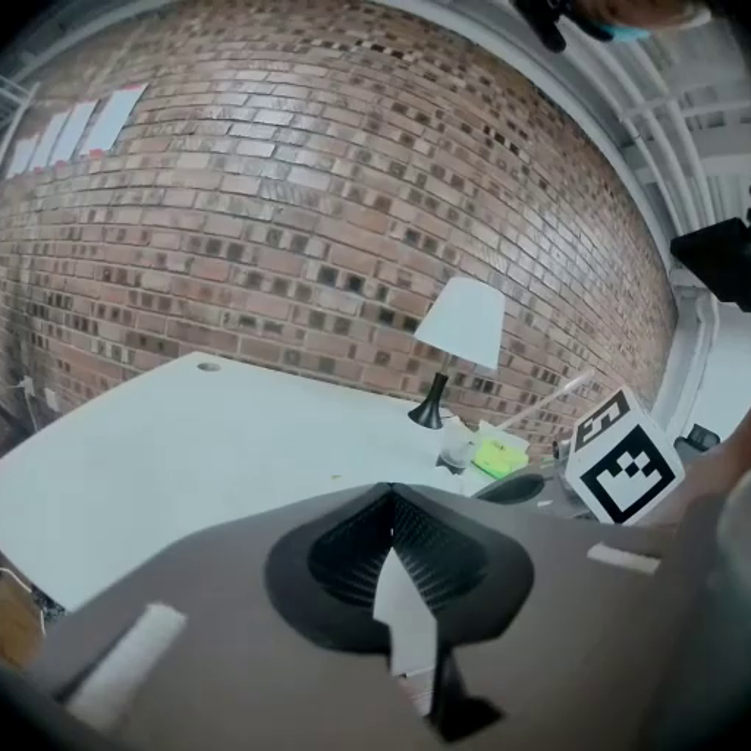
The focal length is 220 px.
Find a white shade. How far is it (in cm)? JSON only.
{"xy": [462, 324], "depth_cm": 44.2}
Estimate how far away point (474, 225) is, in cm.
60.1
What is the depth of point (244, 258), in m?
0.48
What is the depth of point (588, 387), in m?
1.01
